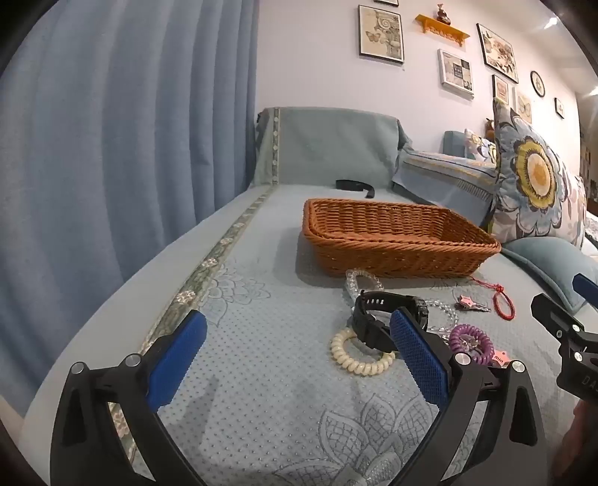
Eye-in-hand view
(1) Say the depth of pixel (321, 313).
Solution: 0.224 m
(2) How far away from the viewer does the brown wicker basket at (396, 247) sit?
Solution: 0.230 m
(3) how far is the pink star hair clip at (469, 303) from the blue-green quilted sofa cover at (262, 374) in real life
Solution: 0.234 m
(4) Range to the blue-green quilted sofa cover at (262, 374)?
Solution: 0.156 m
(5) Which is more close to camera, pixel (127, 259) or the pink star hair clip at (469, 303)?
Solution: The pink star hair clip at (469, 303)
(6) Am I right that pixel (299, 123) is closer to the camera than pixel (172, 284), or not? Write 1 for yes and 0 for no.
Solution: 0
